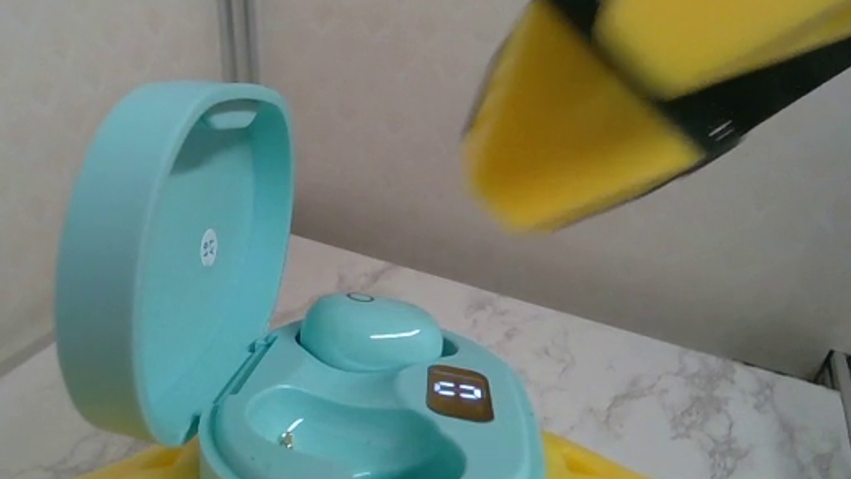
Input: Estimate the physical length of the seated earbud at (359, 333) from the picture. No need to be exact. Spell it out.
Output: Twenty-one millimetres.
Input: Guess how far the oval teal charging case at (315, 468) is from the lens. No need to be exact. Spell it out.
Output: Sixty-two millimetres.
